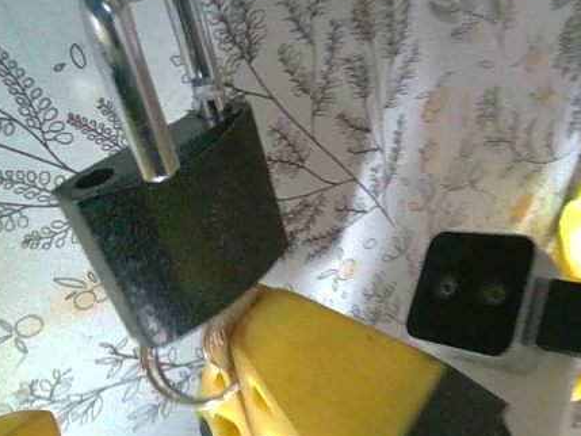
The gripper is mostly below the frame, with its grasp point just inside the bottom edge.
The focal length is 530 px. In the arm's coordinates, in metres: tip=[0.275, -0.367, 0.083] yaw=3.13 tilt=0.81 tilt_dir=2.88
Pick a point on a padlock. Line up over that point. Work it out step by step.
Padlock: at (182, 245)
Where the gripper would land: (324, 432)
Offset right in the image ≈ -0.010 m
Offset up in the image ≈ 0.039 m
Image right, in the arm's axes = (cos(yaw), sin(yaw)) = (cos(3.13), sin(3.13)) = (-1.000, 0.012)
Image up, in the arm's axes = (-sin(yaw), cos(yaw)) = (-0.012, -1.000)
Move = offset right × image right + offset up × image up = -0.010 × (-1.000, 0.012) + 0.039 × (-0.012, -1.000) = (0.010, -0.039) m
New position = tip + move = (0.275, -0.367) + (0.010, -0.039) = (0.285, -0.406) m
Distance to move = √(0.010² + (-0.039)²) = 0.040 m
Already lined up (within 0.02 m)? 0.040 ≥ 0.02, so no
